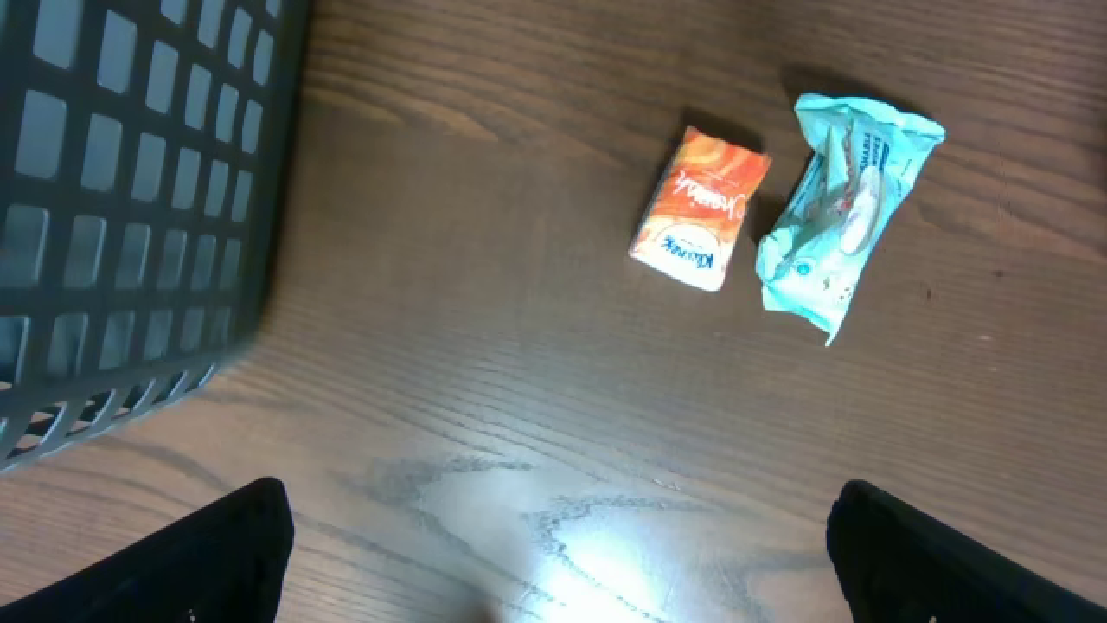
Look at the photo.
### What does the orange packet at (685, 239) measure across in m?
~0.046 m

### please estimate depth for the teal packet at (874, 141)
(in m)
~0.269 m

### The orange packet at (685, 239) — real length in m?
~0.073 m

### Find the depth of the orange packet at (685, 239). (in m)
~0.288 m

